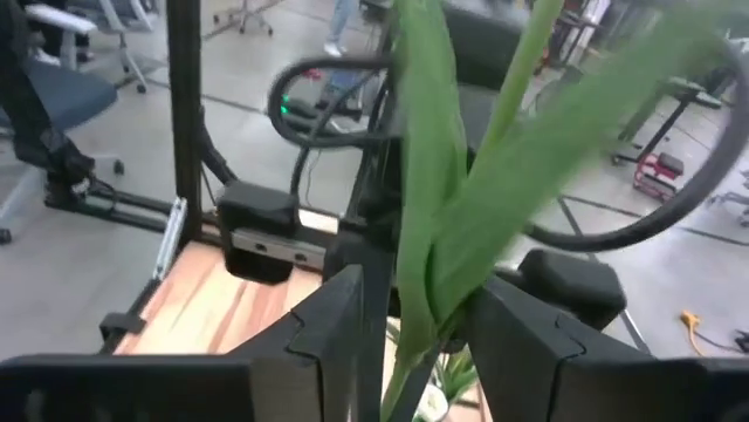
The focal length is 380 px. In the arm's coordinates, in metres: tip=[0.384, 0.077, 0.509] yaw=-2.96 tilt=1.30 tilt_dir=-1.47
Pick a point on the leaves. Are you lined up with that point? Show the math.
Leaves: at (469, 223)
Where the gripper would land, going straight down: (365, 368)
Error right in the image: about 0.001 m
Error up in the image: about -0.011 m, ignoring height (the point only appears above the landing spot because of the viewpoint)
Image right, in the arm's axes = (cos(yaw), sin(yaw)) = (cos(-2.96), sin(-2.96)) = (-0.984, -0.181)
Image up, in the arm's axes = (-sin(yaw), cos(yaw)) = (0.181, -0.984)
Move = error right * image right + error up * image up = 0.001 * (-0.984, -0.181) + (-0.011) * (0.181, -0.984) = (-0.003, 0.011) m
Target = tip + move = (0.384, 0.077) + (-0.003, 0.011) = (0.381, 0.088) m
Distance to move = sqrt((-0.003)^2 + 0.011^2) = 0.011 m
Lined up (within 0.02 m)? 0.011 < 0.02, so yes
